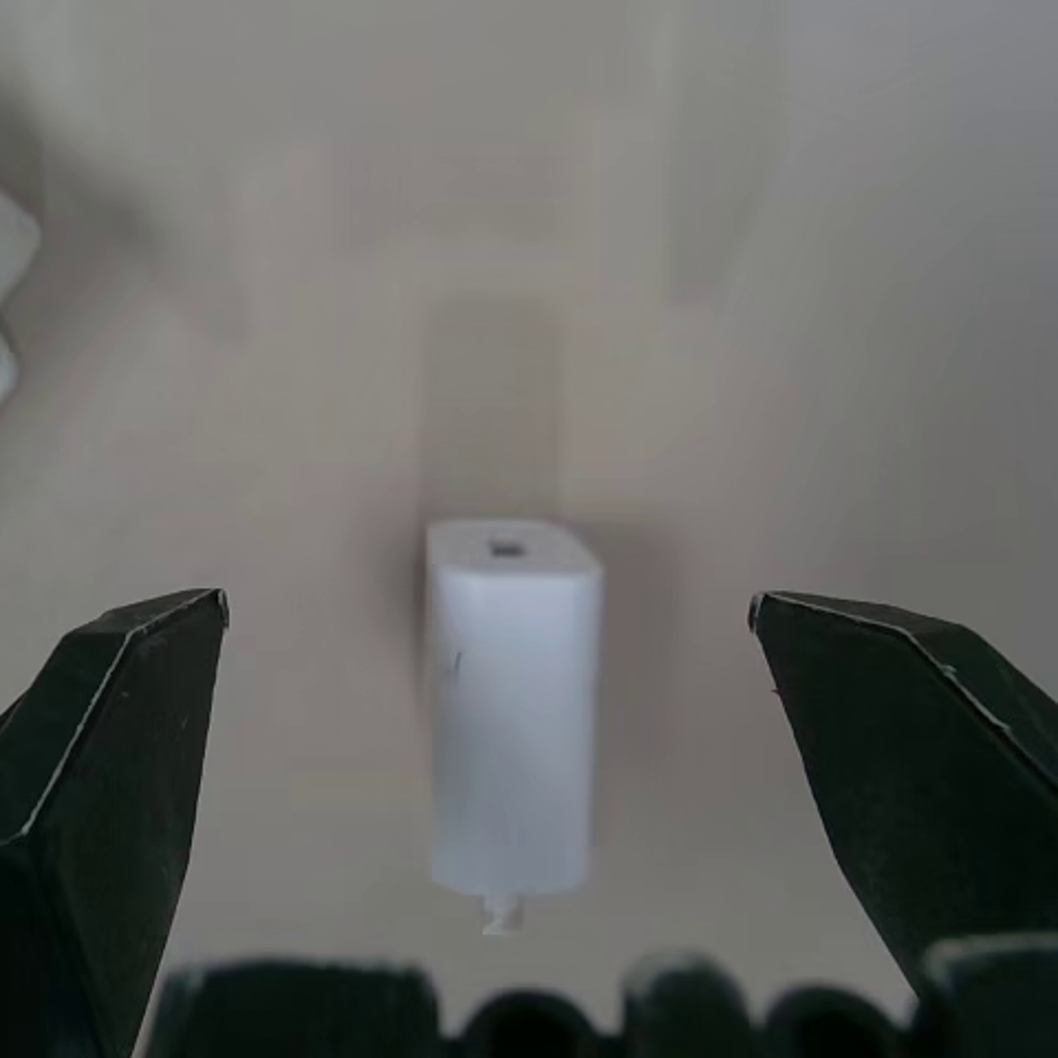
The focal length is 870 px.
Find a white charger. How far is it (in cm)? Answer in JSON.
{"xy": [512, 702], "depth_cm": 11.6}
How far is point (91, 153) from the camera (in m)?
0.134
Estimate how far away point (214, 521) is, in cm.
14.7
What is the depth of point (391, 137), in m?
0.136
